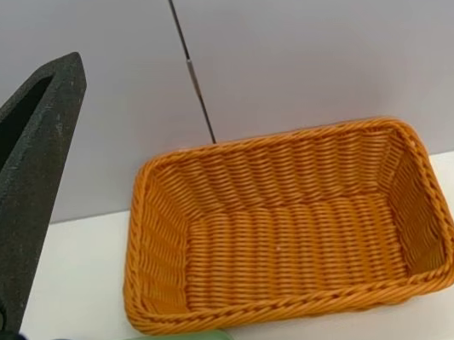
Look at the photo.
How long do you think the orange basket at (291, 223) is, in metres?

0.301 metres

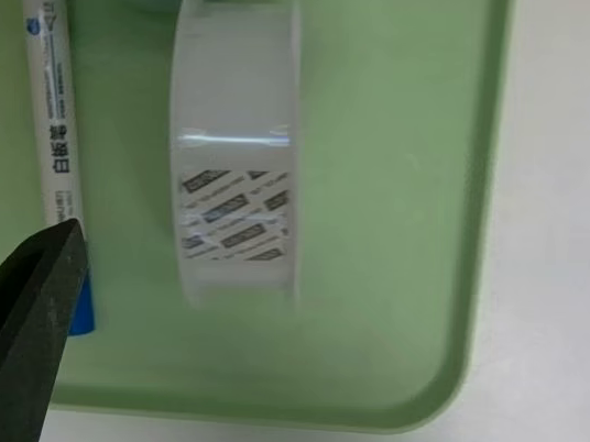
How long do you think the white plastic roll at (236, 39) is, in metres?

0.086 metres

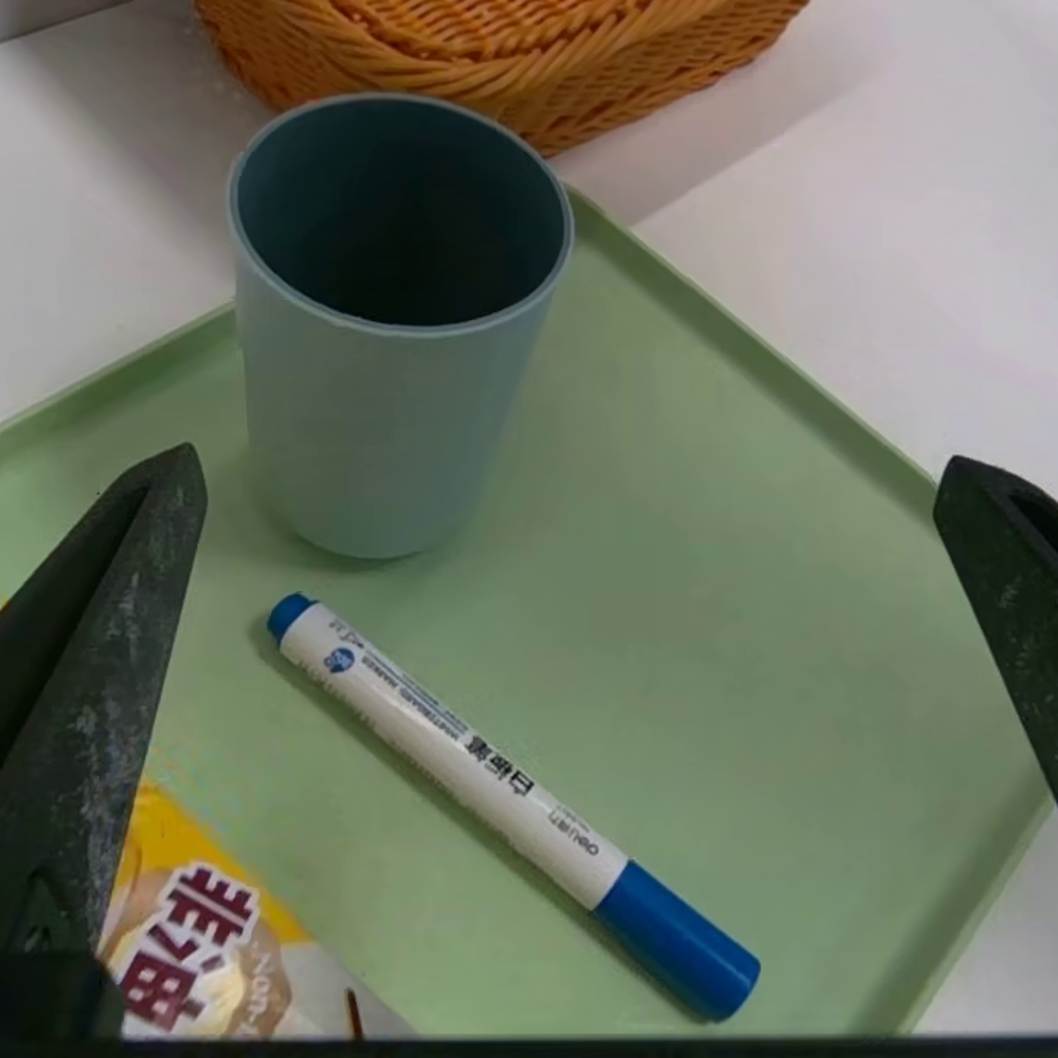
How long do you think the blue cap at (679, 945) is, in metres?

0.038 metres

